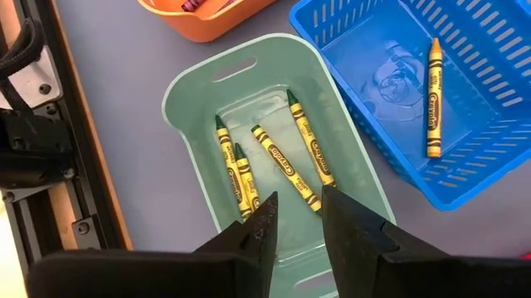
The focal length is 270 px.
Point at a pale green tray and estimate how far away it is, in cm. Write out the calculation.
Position in the image: (187, 91)
Edges: (209, 208), (359, 137)
Size in pixels = √((359 − 209)² + (208 − 137)²) = 166 px
True size ≈ 10.6 cm
Depth = focal length × true size / size in pixels = 270 × 10.6 / 166 = 17.2 cm
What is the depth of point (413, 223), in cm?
20.3
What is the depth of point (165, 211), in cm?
22.3
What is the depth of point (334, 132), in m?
0.179
